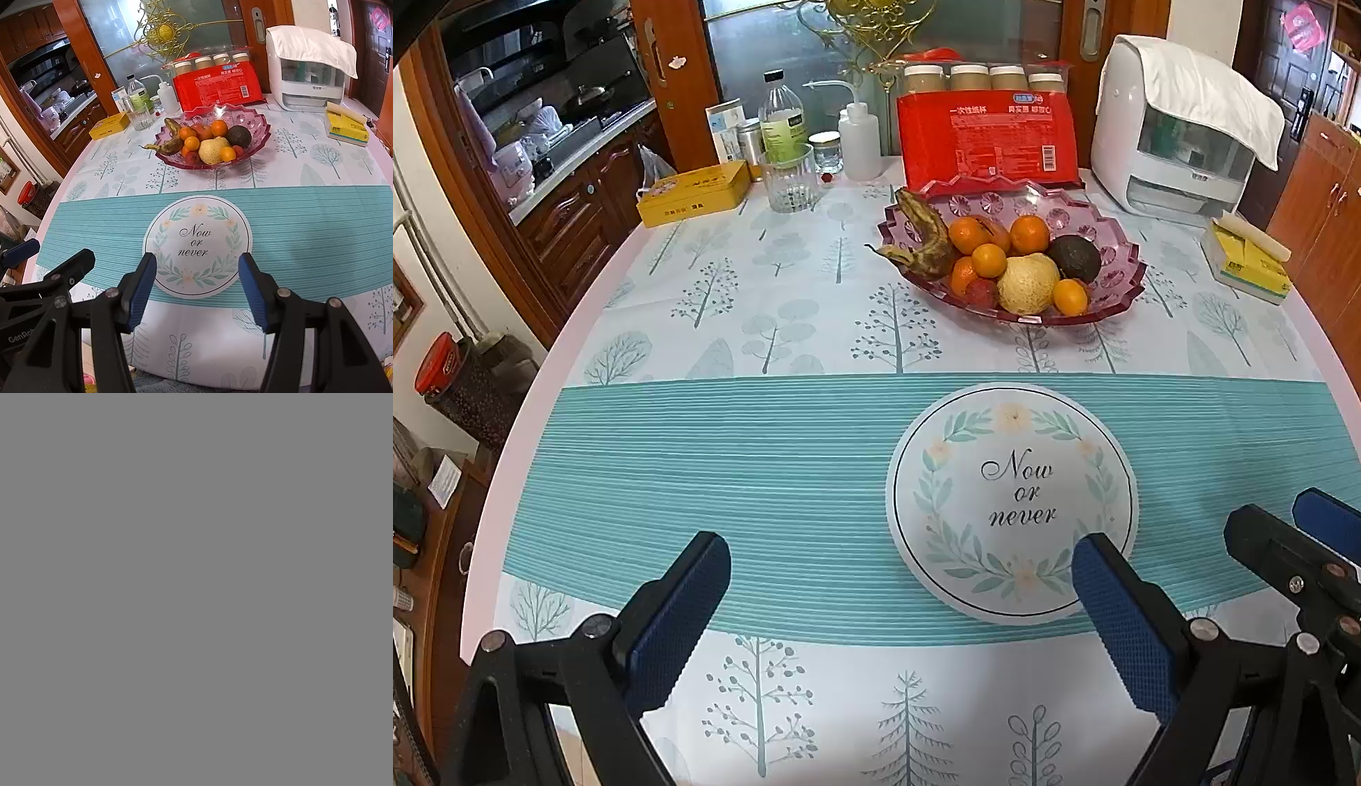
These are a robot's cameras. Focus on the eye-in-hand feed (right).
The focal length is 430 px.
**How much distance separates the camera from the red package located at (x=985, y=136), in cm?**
The red package located at (x=985, y=136) appears at a camera distance of 50.8 centimetres.

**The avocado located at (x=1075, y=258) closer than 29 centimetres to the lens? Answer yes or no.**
no

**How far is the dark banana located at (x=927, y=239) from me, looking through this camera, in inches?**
The distance between the lens and the dark banana located at (x=927, y=239) is 15.7 inches.

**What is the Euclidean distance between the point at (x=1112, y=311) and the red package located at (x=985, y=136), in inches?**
The distance of the point at (x=1112, y=311) from the red package located at (x=985, y=136) is about 13.7 inches.

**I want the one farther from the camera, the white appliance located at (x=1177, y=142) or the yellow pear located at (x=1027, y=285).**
Between the yellow pear located at (x=1027, y=285) and the white appliance located at (x=1177, y=142), the one that lies farther from the camera is the white appliance.

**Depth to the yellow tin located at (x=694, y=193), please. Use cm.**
The depth of the yellow tin located at (x=694, y=193) is 58.9 centimetres.

